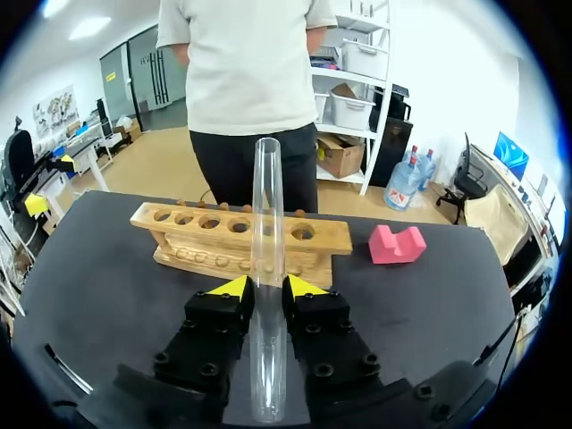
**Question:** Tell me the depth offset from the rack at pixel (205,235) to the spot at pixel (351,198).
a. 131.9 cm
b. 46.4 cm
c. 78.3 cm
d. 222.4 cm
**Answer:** a

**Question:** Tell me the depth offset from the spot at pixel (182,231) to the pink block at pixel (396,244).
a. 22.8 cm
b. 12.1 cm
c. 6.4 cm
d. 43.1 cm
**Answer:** c

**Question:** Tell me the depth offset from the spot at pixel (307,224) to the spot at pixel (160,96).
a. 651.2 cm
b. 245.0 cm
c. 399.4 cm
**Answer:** b

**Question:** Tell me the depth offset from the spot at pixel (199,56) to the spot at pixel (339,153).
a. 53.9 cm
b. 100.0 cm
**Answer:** b

